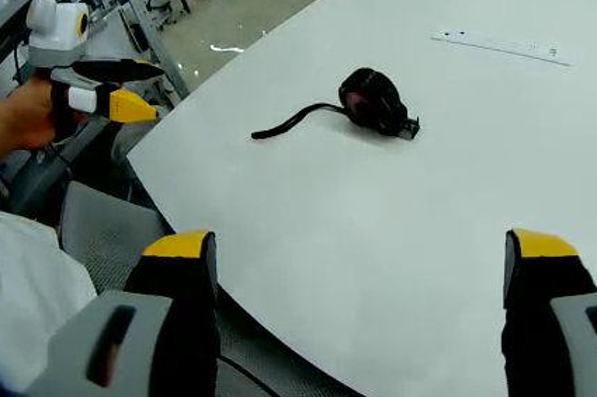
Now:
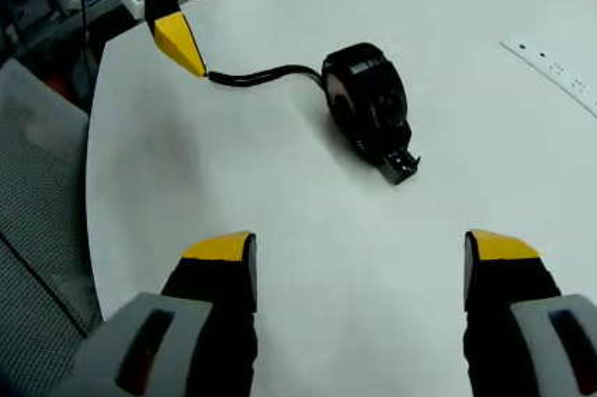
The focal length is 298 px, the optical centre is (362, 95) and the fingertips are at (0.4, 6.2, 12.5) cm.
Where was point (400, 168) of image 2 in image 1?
[410, 128]
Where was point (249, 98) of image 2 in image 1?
[293, 137]
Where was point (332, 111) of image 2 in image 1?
[352, 119]
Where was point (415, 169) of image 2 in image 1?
[418, 125]
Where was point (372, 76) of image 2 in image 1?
[375, 83]
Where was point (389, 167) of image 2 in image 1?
[404, 131]
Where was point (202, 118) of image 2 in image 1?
[267, 163]
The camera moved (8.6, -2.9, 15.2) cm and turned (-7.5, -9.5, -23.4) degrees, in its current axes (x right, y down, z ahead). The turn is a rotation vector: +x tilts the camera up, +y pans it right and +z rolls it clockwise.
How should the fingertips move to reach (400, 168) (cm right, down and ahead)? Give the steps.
Match in image 1: (410, 128)
Lens distortion: small
With the camera's turn undone = (410, 128) rotated by (7.5, 9.5, 23.4) degrees = (451, 117)
Parallax in x = 451 - 400 = 51 px
Pixels from centre = 451 - 362 = 89 px
Depth = (focal length * move right - pixels from centre * move ahead) / parallax = (298 * 8.6 - 89 * 15.2) / 51 = (2562.8 - 1352.8) / 51 = 1210 / 51 = 23.7 cm
Right of the camera ~ 3.1 cm
Down from the camera ~ 6.0 cm
From the fingertips = (right, down, depth) - fingertips = (3.1, 6.0, 23.7) - (0.4, 6.2, 12.5) = (2.7, -0.2, 11.2) cm
Would the fingertips close on that exact spot? no
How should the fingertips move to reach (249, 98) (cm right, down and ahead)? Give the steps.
Match in image 1: (293, 137)
Lens distortion: small
With the camera's turn undone = (293, 137) rotated by (7.5, 9.5, 23.4) degrees = (340, 78)
Parallax in x = 340 - 249 = 91 px
Pixels from centre = 340 - 362 = -22 px
Depth = (focal length * move right - pixels from centre * move ahead) / parallax = (298 * 8.6 - (-22) * 15.2) / 91 = (2562.8 - (-334.4)) / 91 = 2897.2 / 91 = 31.8 cm
Right of the camera ~ -12.7 cm
Down from the camera ~ 0.3 cm
From the fingertips = (right, down, depth) - fingertips = (-12.7, 0.3, 31.8) - (0.4, 6.2, 12.5) = (-13.1, -5.9, 19.3) cm
Would the fingertips close on that exact spot? no
